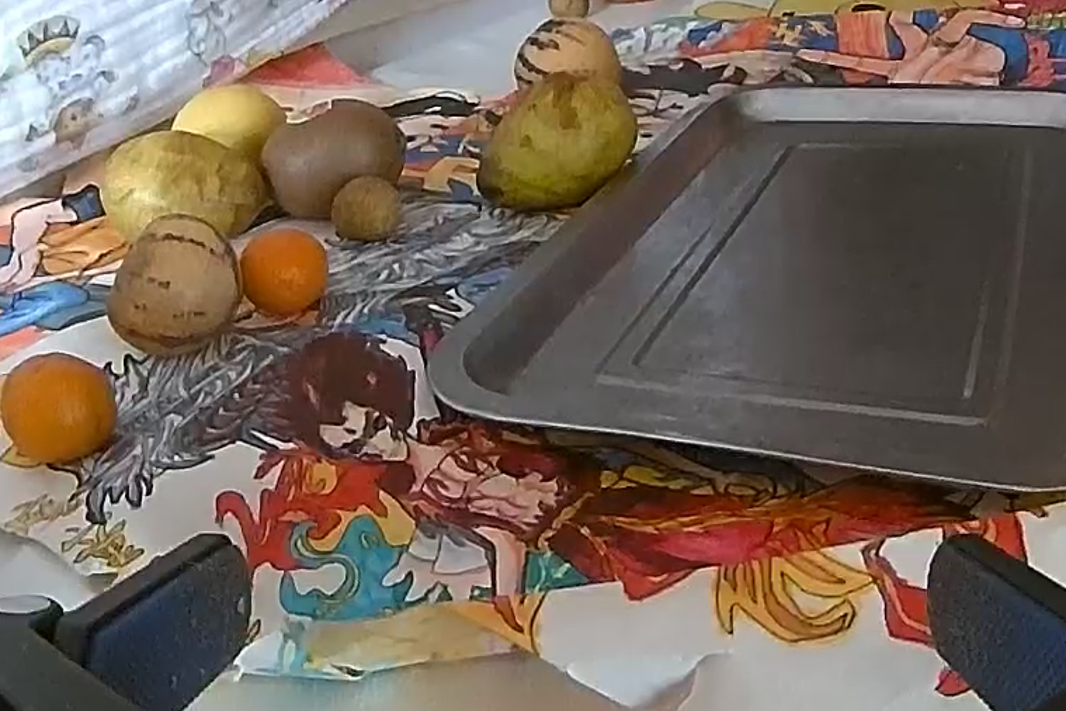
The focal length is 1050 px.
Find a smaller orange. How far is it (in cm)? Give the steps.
Position in the image: (283, 264)
Endpoints: (283, 226), (283, 315)
Apparent size = 315 − 226 = 89 px
Real size ≈ 3.2 cm
Distance = focal length × real size / apparent size = 1050 × 3.2 / 89 = 37.8 cm
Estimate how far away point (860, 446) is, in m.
0.26
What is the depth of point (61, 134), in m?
0.48
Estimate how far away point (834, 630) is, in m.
0.16
